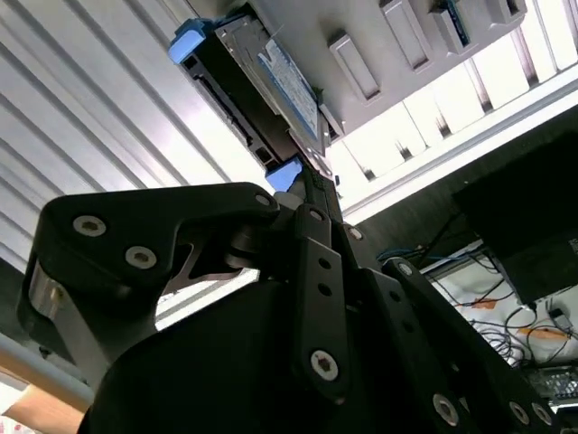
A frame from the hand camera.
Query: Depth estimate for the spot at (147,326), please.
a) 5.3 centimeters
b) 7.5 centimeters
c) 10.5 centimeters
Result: b
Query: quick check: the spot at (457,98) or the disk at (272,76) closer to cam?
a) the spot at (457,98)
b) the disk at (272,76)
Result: b
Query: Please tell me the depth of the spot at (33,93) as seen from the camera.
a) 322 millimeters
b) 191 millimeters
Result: a
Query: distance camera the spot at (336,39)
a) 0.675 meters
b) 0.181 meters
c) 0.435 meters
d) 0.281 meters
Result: d
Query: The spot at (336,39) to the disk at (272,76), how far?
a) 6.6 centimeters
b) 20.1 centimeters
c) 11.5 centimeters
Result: c
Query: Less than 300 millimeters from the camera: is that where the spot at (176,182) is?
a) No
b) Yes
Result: a
